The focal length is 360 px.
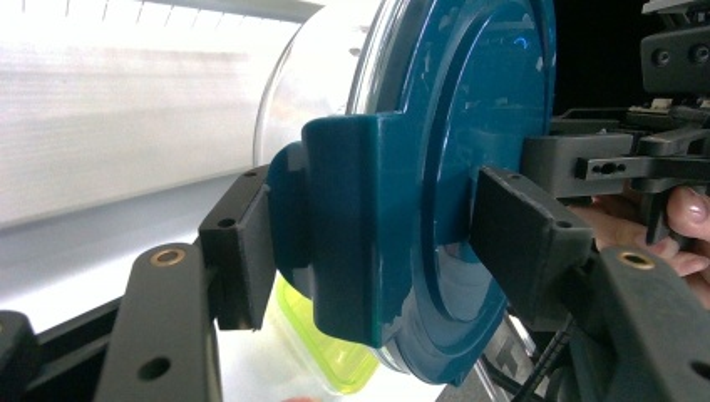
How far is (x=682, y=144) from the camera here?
0.469 feet

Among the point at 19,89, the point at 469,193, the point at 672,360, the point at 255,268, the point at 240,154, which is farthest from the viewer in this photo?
the point at 240,154

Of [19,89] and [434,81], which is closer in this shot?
[434,81]

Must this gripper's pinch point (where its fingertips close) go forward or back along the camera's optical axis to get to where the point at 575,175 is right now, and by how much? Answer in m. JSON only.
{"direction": "forward", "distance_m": 0.027}

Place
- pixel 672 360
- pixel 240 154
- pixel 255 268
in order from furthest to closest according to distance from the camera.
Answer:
pixel 240 154 > pixel 255 268 > pixel 672 360

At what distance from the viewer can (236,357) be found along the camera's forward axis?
10.98 inches

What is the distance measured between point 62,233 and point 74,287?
37mm

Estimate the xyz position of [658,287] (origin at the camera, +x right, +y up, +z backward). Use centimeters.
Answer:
(5.3, -1.5, -6.3)

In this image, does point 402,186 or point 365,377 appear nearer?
point 402,186

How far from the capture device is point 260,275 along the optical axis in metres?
0.09

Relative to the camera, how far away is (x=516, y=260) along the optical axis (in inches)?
3.52

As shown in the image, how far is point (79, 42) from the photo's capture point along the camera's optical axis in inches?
11.08

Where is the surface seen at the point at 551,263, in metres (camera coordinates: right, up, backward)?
(0.043, -0.014, -0.079)

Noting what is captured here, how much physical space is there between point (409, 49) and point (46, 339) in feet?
0.30

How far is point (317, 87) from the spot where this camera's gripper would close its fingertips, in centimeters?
5.0

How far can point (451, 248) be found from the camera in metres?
0.12

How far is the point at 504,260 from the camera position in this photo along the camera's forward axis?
9.6 centimetres

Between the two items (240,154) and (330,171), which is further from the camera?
(240,154)

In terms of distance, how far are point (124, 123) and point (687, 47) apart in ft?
1.18

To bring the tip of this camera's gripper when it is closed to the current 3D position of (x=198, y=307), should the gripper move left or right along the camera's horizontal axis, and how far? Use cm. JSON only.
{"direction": "left", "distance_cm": 3.1}

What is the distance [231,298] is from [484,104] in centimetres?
9.5

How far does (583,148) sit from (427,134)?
0.08m

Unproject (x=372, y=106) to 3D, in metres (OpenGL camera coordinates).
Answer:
(0.004, 0.024, -0.091)

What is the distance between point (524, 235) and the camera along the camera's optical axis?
0.09 m

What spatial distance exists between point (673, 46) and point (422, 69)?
18.7cm

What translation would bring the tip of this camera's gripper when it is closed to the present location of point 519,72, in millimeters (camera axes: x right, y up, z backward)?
(60, 45, -33)

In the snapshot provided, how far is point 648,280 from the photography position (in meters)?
0.07
